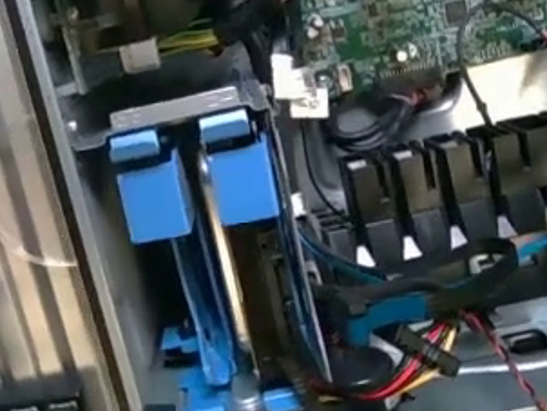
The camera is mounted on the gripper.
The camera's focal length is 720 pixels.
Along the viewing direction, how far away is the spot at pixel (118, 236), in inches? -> About 11.1 in.
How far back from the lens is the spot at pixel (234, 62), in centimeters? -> About 33.4 cm.
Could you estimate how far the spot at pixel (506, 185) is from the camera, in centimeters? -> About 32.2 cm.
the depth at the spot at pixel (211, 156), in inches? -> About 9.6 in.
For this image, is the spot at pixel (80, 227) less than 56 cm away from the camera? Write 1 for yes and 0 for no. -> 1
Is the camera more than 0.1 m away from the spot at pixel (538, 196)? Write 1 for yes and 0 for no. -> 1
